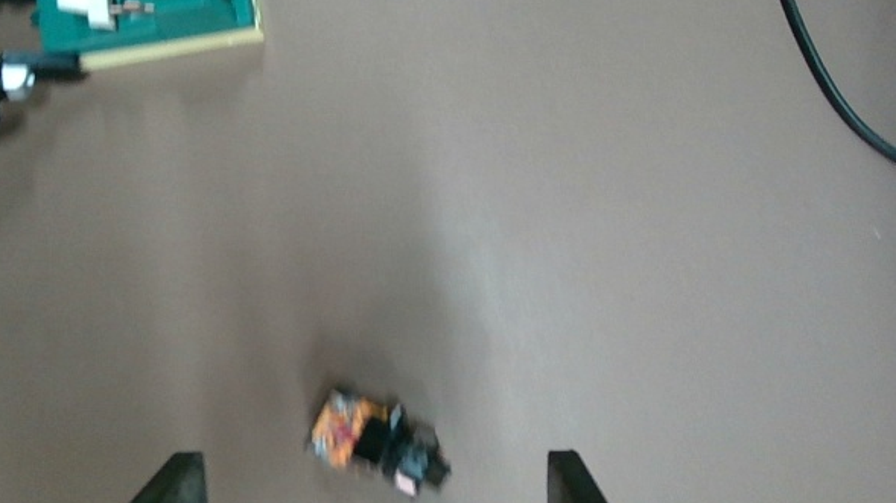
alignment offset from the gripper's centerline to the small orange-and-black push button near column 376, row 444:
7 mm left, then 55 mm down
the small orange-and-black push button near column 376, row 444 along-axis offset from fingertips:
141 mm
